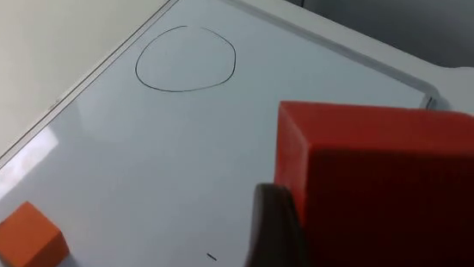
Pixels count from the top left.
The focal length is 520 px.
Prompt: Suppose both were swapped for identical balls at the same spots. Which ball would appear tinier, the hand-drawn circle seen at (190, 58) or the matte orange cube seen at (29, 243)?
Response: The hand-drawn circle.

Prompt: If this were one lens of a stereo pair, which would show the larger disparity between left and right images: the hand-drawn circle seen at (190, 58) or the matte orange cube seen at (29, 243)?
Response: The matte orange cube.

Prompt: From the camera's view, which side of the matte orange cube seen at (29, 243) faces away from the hand-drawn circle seen at (190, 58), right or left, so a sideways reach there won't hit the hand-drawn circle seen at (190, 58)?
Response: Left.

Prompt: From the camera, which is not to the right of the other, the hand-drawn circle seen at (190, 58) or the matte orange cube seen at (29, 243)?
Response: The matte orange cube.

